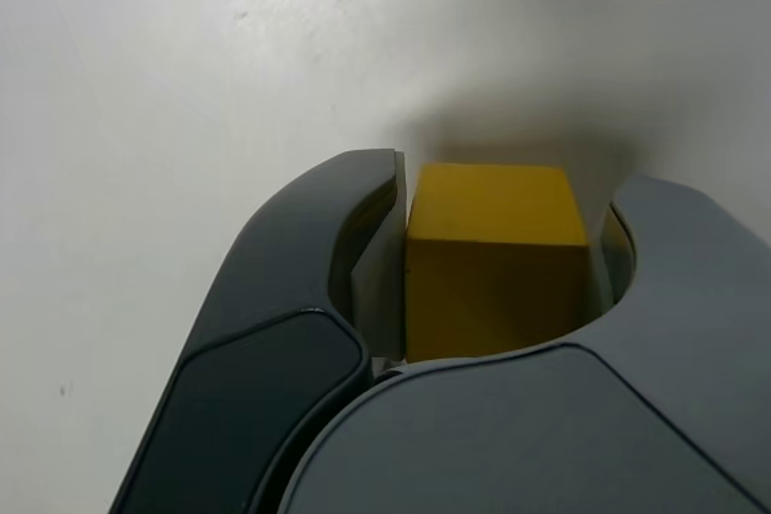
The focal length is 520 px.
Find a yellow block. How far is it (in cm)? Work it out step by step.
Location: (497, 246)
Opposite edges: (407, 262), (588, 262)
Size in pixels = 588 - 407 = 181 px
Physical size: about 3.7 cm
Depth = focal length * physical size / size in pixels = 520 * 3.7 / 181 = 10.6 cm
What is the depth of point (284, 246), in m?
0.089
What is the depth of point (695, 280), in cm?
7.3
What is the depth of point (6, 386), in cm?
26.2
